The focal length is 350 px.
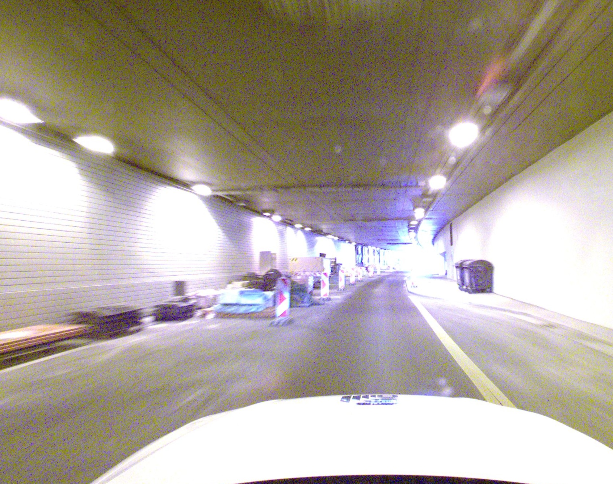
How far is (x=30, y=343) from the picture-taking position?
658cm

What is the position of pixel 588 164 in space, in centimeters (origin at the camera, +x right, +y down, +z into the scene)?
(626, -172, 698)

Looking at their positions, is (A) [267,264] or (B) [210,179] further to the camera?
(A) [267,264]

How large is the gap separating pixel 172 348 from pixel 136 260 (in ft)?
16.4

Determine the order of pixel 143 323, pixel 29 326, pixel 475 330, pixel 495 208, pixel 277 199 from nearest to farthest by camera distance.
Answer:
pixel 475 330
pixel 29 326
pixel 143 323
pixel 495 208
pixel 277 199

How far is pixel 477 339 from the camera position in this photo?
6.35 meters

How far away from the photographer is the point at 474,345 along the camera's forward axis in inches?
234

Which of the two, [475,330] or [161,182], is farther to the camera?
[161,182]

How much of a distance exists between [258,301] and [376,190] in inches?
259

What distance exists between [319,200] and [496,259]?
8.29 m

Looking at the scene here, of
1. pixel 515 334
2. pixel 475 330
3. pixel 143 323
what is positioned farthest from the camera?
pixel 143 323

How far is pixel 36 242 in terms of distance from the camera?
8292mm

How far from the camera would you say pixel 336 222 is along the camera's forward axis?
25177mm

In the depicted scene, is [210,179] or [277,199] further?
[277,199]

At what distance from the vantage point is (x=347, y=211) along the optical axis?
19.9 m

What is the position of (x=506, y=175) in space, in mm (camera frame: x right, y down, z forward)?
(6954, -2280, 11315)

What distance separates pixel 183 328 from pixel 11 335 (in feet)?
9.95

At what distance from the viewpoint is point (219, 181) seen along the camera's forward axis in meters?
13.2

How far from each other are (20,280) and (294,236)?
64.6ft

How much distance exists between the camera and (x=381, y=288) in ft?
68.4

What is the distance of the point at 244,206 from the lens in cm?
1757

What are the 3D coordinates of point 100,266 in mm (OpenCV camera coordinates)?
(-5053, 645, 9810)

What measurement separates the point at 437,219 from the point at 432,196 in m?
9.45
